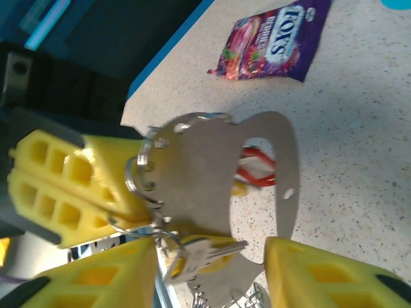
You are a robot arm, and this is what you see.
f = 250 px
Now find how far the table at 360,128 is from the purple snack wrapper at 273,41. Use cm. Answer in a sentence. The segment joining the purple snack wrapper at 273,41 and the table at 360,128 has a length of 16.8 cm.
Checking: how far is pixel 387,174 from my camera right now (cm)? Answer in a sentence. The range from the camera to pixel 387,174 is 22.6 cm.
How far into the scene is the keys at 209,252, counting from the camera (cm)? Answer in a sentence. The picture puts the keys at 209,252 at a depth of 10.3 cm.
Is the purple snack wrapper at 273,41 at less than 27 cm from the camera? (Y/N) N
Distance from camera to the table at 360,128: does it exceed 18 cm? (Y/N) Y
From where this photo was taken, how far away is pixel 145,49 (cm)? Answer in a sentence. Looking through the camera, pixel 145,49 is about 63.5 cm away.
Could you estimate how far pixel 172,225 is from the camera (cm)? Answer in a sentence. Pixel 172,225 sits 9.7 cm from the camera.
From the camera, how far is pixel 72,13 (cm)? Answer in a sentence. The picture puts pixel 72,13 at a depth of 52.9 cm.
